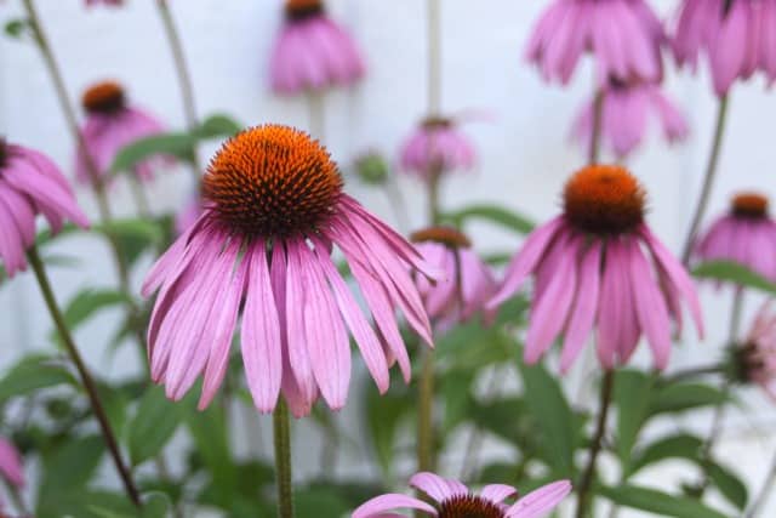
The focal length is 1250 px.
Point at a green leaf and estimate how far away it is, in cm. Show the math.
Location: (551, 417)
Endpoints: (534, 365), (571, 477)
Apparent size = sqrt((571 - 534)**2 + (477 - 365)**2) = 118 px
True size ~ 3.9 cm
Distance from the camera = focal length * true size / apparent size = 1250 * 3.9 / 118 = 41.3 cm
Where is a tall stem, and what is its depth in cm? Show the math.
Location: (83, 375)
Endpoints: (29, 249), (138, 504)
Apparent size = sqrt((138 - 29)**2 + (504 - 249)**2) = 277 px
True size ~ 8.7 cm
Distance from the camera = focal length * true size / apparent size = 1250 * 8.7 / 277 = 39.3 cm
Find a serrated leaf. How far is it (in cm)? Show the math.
Location: (491, 217)
Endpoints: (444, 214), (535, 225)
Apparent size = sqrt((535 - 444)**2 + (225 - 214)**2) = 92 px
True size ~ 3.6 cm
Distance from the camera = focal length * true size / apparent size = 1250 * 3.6 / 92 = 48.9 cm
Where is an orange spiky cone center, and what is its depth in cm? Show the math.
Location: (272, 182)
Endpoints: (203, 181), (341, 183)
Apparent size = sqrt((341 - 203)**2 + (183 - 181)**2) = 138 px
True size ~ 3.6 cm
Distance from the camera = focal length * true size / apparent size = 1250 * 3.6 / 138 = 32.6 cm
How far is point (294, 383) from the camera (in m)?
0.30
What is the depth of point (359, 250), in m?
0.32
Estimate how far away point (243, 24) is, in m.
0.66
